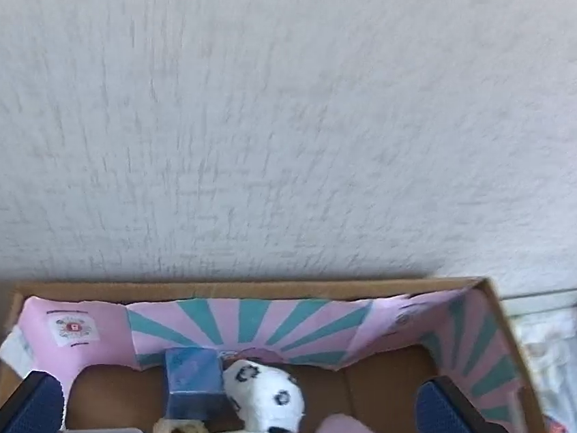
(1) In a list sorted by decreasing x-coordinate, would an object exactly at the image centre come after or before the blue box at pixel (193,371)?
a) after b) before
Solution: b
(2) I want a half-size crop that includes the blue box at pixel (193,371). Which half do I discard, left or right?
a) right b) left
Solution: a
